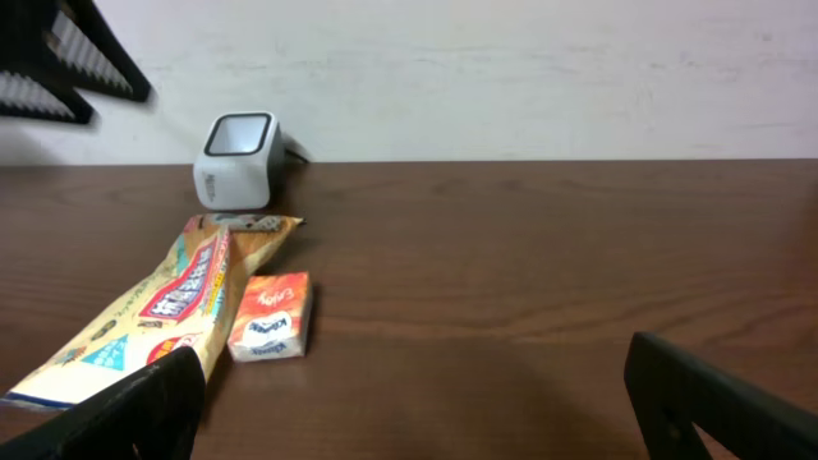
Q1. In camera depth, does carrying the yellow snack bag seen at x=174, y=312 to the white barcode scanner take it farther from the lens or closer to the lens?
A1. farther

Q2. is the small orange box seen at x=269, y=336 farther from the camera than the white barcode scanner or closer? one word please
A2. closer

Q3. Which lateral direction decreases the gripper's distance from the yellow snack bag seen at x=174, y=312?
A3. left

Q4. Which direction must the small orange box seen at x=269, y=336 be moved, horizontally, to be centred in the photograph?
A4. right

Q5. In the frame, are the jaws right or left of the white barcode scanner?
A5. right

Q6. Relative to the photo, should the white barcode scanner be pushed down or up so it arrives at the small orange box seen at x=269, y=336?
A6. down

